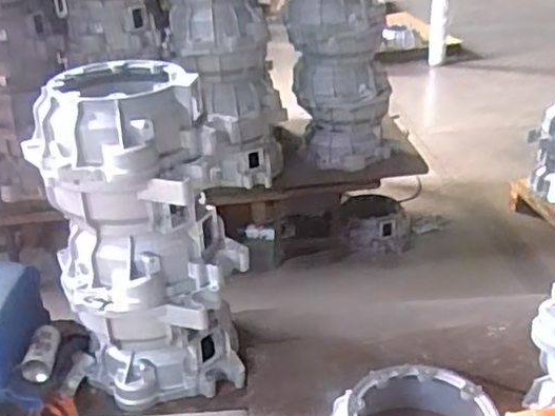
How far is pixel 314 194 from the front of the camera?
2538mm

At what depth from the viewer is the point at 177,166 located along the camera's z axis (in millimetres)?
1184

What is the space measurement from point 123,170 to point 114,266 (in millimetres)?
219

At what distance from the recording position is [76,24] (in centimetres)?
223.9

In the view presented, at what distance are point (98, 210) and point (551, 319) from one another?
30.92 inches

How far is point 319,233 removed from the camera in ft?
9.607

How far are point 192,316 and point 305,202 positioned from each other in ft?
4.601

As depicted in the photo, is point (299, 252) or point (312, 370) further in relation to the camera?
point (299, 252)

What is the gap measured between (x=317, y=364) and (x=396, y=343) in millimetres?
186

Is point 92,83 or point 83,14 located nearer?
point 92,83

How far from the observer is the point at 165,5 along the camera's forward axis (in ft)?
7.211

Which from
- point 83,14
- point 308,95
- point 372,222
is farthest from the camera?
point 372,222

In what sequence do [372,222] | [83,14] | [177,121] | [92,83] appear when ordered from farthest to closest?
[372,222] > [83,14] > [92,83] > [177,121]

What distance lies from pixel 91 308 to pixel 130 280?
0.342 ft

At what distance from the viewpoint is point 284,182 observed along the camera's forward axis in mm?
2571

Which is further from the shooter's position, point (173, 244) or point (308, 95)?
point (308, 95)

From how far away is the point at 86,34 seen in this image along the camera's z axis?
2.262m

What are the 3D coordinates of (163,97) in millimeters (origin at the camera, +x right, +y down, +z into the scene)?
(-198, -189, 1170)

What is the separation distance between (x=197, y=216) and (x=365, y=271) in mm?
1554

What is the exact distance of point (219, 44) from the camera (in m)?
2.172

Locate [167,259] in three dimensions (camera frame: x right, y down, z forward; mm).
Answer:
(-207, 99, 1250)

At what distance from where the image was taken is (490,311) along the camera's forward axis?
160.0 centimetres

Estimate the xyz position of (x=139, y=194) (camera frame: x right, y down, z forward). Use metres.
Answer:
(-0.239, -0.022, 1.151)
